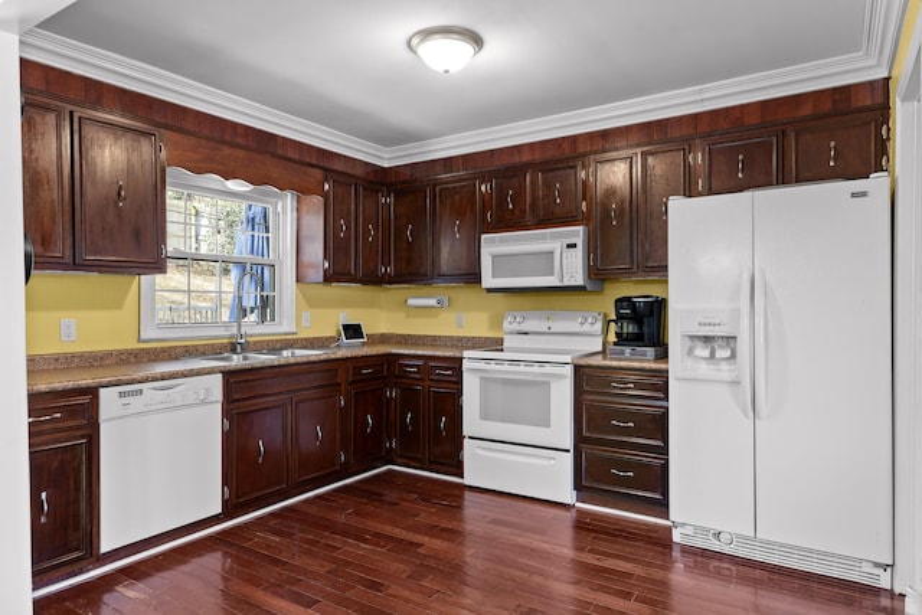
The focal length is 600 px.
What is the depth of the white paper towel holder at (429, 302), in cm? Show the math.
Edge pixels: (405, 303), (448, 301)
True span ≈ 34.9 cm
Span in pixels = √((448 - 405)² + (303 - 301)²) = 43 px
Distance = focal length · true span / span in pixels = 600 · 34.9 / 43 = 487.0 cm
